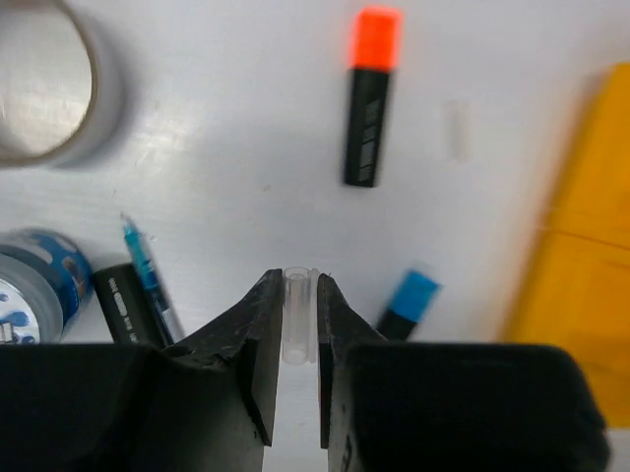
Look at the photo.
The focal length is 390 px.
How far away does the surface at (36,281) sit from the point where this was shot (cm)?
17.1 centimeters

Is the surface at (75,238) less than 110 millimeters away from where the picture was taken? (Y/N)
N

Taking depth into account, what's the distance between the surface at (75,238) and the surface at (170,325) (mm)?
76 millimeters

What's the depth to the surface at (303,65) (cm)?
23.5 centimeters

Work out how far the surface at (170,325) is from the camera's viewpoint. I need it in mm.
241 millimeters

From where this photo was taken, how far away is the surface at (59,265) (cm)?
19.4 centimeters

